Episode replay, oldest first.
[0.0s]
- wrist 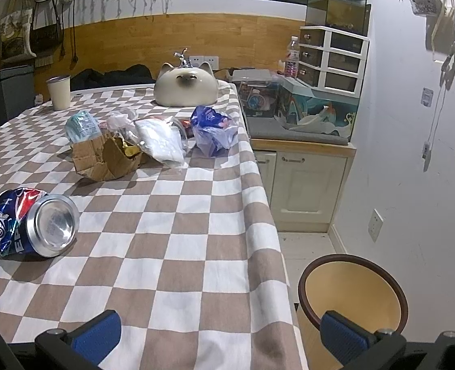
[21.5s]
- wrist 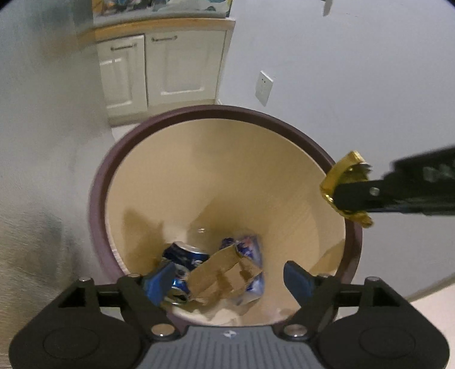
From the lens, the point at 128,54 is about 0.74m away.
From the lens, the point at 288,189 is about 0.29m away.
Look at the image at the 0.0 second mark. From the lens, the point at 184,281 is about 0.25m away.
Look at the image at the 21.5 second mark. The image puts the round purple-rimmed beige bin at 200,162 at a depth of 0.30m.
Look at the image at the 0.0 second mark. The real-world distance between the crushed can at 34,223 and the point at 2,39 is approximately 2.00m.
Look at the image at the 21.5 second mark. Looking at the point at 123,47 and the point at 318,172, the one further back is the point at 123,47.
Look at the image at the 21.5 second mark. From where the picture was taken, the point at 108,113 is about 0.90m away.
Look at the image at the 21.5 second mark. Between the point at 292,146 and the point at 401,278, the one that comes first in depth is the point at 292,146.
